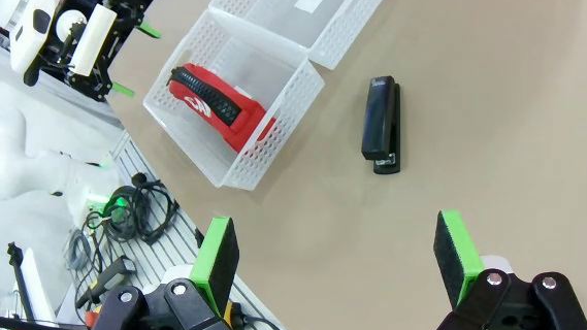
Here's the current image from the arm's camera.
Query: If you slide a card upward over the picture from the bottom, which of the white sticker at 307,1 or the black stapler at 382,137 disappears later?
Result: the white sticker
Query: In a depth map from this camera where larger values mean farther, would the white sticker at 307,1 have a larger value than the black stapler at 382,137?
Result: yes
